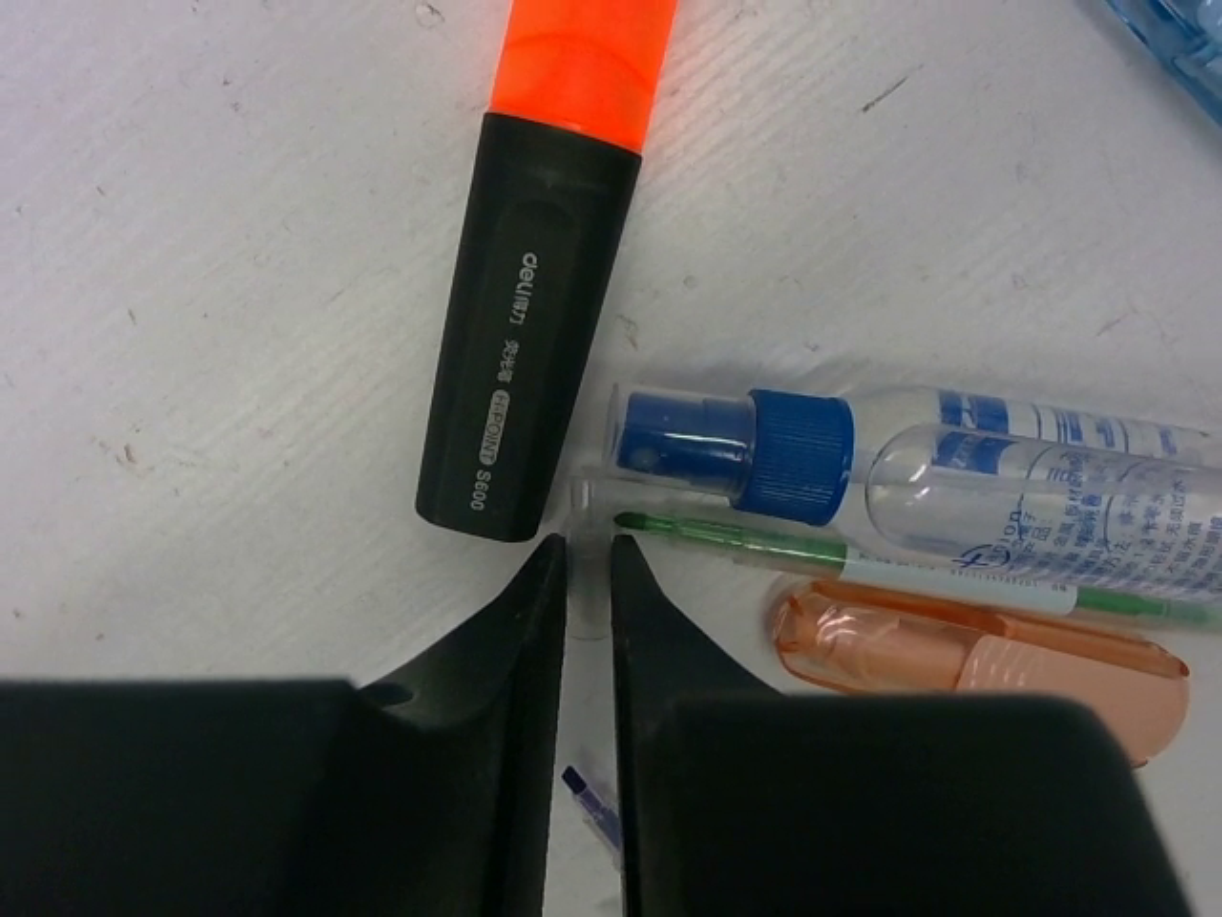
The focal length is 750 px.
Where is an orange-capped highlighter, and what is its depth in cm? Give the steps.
Position in the image: (566, 123)
Endpoints: (460, 242), (608, 275)
Apparent size = √((608 - 460)² + (275 - 242)²) = 152 px
Real size ≈ 2.5 cm
Distance = focal length × real size / apparent size = 750 × 2.5 / 152 = 12.3 cm
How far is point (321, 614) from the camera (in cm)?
15.3
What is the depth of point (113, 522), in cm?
14.8
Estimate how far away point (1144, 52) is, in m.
0.133
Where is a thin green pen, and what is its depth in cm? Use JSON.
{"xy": [770, 549], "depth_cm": 15.0}
